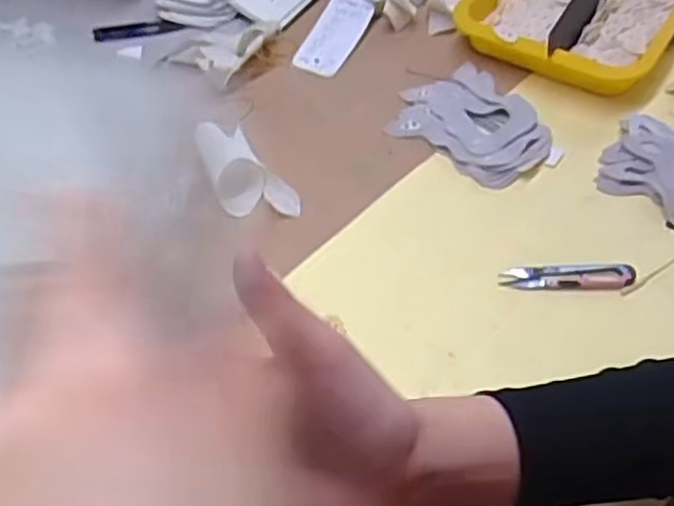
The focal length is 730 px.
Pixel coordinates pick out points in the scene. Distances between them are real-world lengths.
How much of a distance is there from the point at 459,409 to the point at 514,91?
42.4 cm

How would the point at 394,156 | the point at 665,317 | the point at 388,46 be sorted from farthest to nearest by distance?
the point at 388,46, the point at 394,156, the point at 665,317

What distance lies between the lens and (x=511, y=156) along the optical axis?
0.62m

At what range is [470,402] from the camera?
34.2cm

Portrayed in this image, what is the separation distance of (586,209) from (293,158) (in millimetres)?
257

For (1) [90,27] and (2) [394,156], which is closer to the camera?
(2) [394,156]

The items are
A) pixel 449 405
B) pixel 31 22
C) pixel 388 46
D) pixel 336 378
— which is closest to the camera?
pixel 336 378

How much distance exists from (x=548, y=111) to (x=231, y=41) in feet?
1.04

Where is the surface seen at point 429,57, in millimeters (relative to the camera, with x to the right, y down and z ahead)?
(93, -197, 731)

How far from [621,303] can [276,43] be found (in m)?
0.44

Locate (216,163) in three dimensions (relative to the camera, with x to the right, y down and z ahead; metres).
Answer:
(-0.105, -0.079, 0.646)

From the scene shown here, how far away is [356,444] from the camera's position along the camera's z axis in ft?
0.96

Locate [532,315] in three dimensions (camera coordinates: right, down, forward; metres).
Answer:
(0.147, 0.047, 0.540)

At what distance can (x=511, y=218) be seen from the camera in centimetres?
59.9

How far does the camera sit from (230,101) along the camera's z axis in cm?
73.1

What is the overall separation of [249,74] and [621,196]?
37.9 centimetres

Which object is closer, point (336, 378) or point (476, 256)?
point (336, 378)

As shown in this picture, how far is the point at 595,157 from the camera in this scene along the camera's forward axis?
62.9 cm

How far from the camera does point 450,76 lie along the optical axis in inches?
27.77

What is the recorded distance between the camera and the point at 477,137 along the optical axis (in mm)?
640

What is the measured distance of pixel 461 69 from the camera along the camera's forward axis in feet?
2.31

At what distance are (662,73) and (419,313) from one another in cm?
34.8

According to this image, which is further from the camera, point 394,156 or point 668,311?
point 394,156
